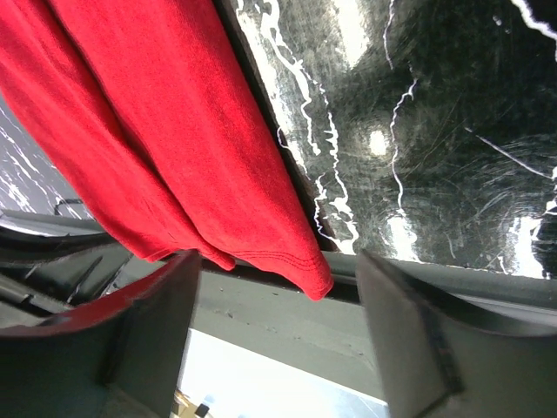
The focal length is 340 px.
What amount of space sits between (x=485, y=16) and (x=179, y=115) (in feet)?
0.454

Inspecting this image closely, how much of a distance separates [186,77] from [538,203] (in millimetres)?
150

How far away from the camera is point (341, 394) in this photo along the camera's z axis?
310 millimetres

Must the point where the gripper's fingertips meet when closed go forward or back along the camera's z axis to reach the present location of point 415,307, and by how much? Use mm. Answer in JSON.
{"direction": "back", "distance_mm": 61}

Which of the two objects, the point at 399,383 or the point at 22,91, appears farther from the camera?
the point at 22,91

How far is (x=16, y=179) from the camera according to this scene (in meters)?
0.418

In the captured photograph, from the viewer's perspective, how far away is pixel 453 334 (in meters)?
0.069

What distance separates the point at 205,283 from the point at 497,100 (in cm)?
26.6

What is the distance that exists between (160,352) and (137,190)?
0.179m

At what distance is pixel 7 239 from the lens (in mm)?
292

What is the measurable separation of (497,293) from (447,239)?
3.7 cm

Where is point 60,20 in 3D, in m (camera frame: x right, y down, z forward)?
(-0.118, -0.103, 0.180)

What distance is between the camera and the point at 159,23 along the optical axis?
0.144 meters

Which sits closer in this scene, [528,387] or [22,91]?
[528,387]

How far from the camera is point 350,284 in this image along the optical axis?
0.211 meters

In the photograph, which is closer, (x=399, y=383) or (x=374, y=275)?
(x=399, y=383)

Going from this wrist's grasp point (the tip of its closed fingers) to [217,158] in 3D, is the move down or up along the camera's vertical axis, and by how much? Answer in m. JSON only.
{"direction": "up", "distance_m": 0.048}

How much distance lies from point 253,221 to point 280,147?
0.176 ft

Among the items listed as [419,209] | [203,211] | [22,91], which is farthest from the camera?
[22,91]

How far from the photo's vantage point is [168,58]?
0.155m

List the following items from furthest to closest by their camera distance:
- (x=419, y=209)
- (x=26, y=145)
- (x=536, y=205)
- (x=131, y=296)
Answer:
(x=26, y=145) > (x=419, y=209) > (x=536, y=205) > (x=131, y=296)

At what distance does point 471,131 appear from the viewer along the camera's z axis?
0.378 feet

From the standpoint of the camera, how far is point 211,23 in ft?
0.447

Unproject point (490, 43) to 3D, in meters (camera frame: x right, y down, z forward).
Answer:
(0.060, -0.049, 0.097)

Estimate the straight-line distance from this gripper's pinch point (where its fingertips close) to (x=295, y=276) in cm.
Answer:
6.4

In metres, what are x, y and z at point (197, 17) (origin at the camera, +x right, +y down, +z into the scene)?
(-0.034, -0.078, 0.136)

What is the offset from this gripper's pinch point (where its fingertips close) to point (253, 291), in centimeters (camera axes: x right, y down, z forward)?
(-2.1, 4.3, 12.3)
